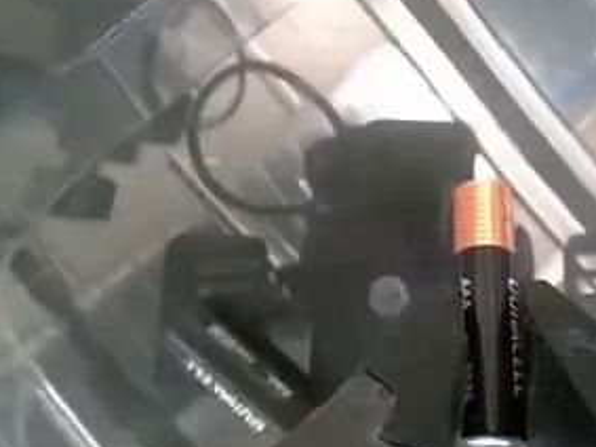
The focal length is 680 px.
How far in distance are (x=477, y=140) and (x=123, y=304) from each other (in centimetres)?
7.5

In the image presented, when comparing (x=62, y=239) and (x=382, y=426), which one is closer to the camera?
(x=382, y=426)

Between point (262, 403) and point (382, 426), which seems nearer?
point (382, 426)

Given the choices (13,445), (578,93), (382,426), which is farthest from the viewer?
(13,445)

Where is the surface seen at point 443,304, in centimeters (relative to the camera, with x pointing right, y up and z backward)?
(2.1, -1.1, -9.6)

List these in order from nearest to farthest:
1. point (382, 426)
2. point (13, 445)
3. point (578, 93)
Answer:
1. point (382, 426)
2. point (578, 93)
3. point (13, 445)

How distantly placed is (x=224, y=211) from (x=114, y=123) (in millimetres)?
27

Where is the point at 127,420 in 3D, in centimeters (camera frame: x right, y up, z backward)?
(-3.2, -3.8, -14.0)

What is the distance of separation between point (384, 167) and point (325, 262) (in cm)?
2.1

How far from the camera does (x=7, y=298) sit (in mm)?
143

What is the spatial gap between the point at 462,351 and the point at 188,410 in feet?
0.24

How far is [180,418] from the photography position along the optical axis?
13.9 centimetres

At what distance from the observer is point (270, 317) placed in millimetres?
135

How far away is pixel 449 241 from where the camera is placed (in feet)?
0.42

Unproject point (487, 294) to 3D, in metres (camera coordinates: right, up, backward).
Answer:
(0.029, -0.011, -0.100)

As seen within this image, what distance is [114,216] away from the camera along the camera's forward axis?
13.9 centimetres

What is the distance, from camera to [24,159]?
5.53 inches

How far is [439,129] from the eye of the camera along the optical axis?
0.422ft

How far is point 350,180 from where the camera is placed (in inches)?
5.18

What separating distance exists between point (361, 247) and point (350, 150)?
1.9 centimetres

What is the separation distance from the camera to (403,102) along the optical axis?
129 millimetres
